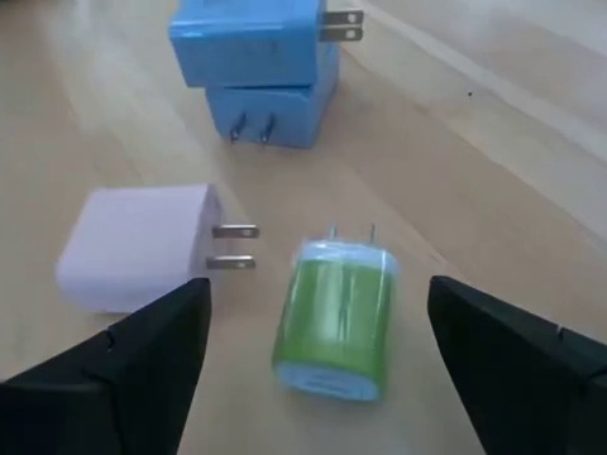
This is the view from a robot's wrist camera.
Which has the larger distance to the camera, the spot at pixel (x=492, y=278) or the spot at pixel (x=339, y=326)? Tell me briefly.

The spot at pixel (x=492, y=278), it's more distant.

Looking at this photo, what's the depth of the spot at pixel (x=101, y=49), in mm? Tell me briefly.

Depth: 252 millimeters.

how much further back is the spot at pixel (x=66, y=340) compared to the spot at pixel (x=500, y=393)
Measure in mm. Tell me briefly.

That's about 56 millimeters.

